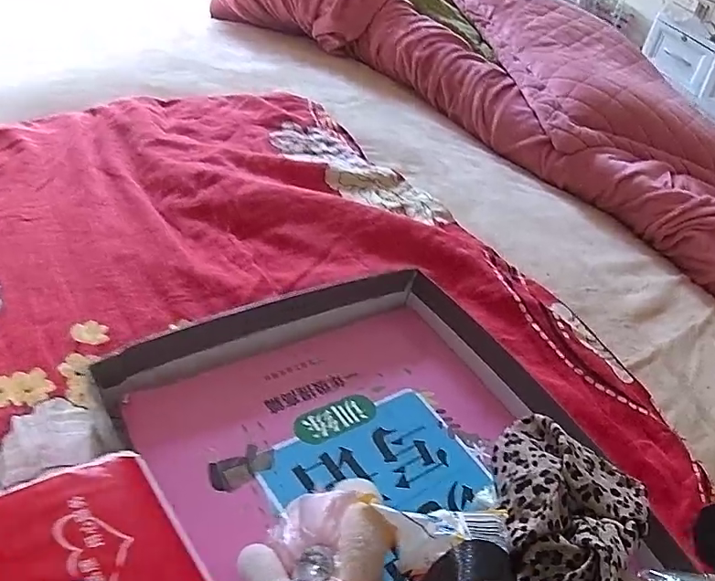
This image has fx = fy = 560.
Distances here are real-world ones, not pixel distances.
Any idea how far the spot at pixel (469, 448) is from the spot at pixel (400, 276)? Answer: ~125 millimeters
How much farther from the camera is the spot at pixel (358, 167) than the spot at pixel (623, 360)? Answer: The spot at pixel (358, 167) is farther by 142 millimeters.
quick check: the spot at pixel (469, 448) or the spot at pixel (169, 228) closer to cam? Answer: It's the spot at pixel (469, 448).
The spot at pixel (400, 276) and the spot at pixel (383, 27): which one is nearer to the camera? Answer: The spot at pixel (400, 276), it seems.
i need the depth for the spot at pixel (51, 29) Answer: 869 millimeters.
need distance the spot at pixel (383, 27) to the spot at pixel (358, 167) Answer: Approximately 446 millimeters.
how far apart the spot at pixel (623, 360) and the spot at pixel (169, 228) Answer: Close to 370 millimeters.
